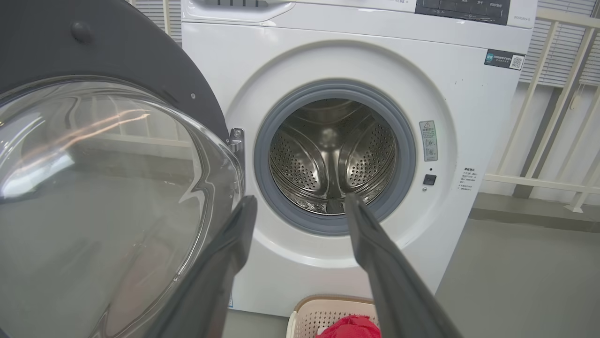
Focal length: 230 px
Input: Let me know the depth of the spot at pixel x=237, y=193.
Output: 36.3 cm
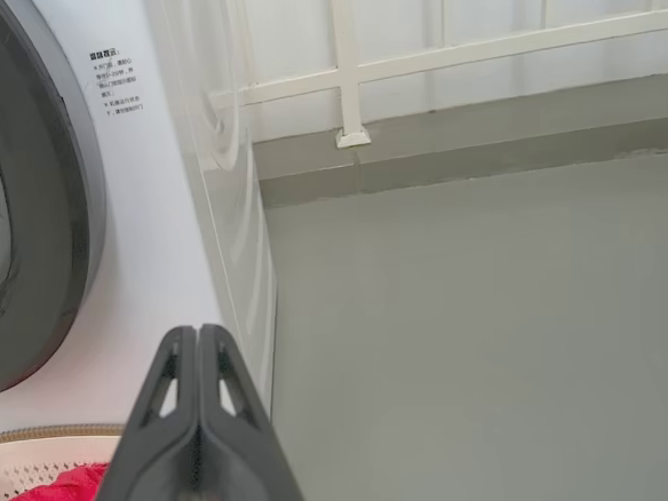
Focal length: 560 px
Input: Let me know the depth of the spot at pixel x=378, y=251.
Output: 116.6 cm
